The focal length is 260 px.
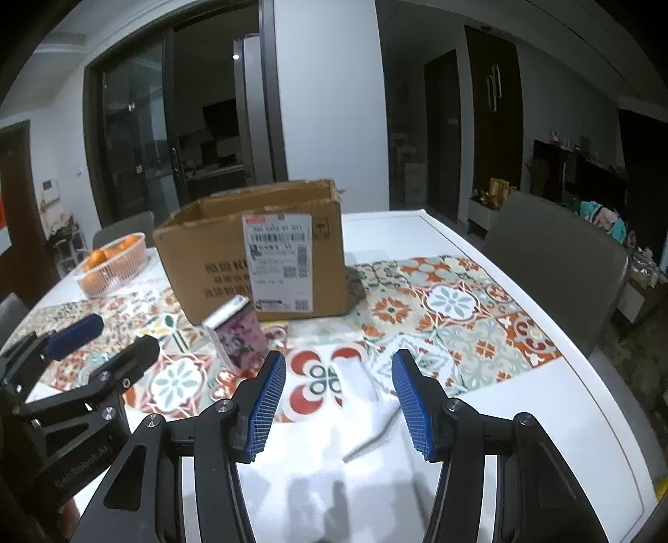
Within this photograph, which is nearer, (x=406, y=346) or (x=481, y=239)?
(x=406, y=346)

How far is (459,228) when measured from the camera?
99.62 inches

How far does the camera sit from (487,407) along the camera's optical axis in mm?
196

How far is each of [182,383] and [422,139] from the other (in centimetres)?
375.2

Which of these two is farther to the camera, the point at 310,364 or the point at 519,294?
the point at 519,294

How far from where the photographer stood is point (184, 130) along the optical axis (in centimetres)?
270.8

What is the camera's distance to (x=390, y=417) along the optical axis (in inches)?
7.61

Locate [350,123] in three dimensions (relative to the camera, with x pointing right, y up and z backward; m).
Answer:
(0.072, 0.915, -1.219)

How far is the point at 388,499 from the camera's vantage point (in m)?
0.141

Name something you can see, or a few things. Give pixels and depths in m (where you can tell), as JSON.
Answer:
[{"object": "white cloth", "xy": [355, 389], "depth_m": 0.210}, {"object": "table", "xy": [564, 409]}]

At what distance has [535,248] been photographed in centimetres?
37.9

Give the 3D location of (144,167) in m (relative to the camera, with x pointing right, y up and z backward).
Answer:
(-1.356, 0.850, -1.284)

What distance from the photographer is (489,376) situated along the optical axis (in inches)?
8.88

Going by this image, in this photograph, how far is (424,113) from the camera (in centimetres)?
275.4

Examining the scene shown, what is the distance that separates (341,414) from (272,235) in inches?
7.40

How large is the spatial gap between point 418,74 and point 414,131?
877 millimetres

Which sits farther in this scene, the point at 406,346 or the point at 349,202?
the point at 349,202

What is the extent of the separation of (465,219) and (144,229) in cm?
271.3
